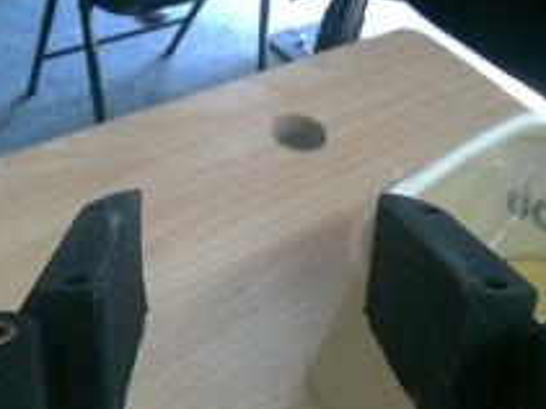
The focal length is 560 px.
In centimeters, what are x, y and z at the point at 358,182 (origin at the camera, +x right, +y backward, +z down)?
(6.7, -46.9, -1.8)

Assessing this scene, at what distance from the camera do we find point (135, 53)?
1528mm

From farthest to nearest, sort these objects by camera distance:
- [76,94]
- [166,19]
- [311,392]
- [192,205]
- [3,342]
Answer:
[166,19], [76,94], [192,205], [311,392], [3,342]

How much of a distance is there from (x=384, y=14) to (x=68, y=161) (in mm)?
1466

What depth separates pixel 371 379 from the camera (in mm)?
281

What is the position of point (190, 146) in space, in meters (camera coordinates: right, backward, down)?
(-0.069, -0.459, -0.048)

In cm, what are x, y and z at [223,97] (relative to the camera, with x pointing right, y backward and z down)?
(-4.6, -51.0, -9.7)

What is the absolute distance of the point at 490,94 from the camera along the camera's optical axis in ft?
1.954

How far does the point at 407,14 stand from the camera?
1718 mm

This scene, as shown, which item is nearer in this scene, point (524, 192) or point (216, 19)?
point (524, 192)

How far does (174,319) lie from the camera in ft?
1.146

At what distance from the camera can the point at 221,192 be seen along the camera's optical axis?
43.2 cm

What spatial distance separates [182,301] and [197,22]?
147.3cm

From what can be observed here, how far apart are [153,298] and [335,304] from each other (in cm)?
12.1

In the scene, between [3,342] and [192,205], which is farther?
[192,205]

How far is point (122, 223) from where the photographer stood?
90mm

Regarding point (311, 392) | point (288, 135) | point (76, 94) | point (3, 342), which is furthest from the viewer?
point (76, 94)

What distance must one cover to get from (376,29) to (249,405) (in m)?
1.604

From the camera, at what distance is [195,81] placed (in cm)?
149.5

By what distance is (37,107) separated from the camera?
1.334 meters

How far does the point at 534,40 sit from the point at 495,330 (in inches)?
59.62

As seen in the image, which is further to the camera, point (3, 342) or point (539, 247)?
point (539, 247)

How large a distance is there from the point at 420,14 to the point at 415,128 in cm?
124.3
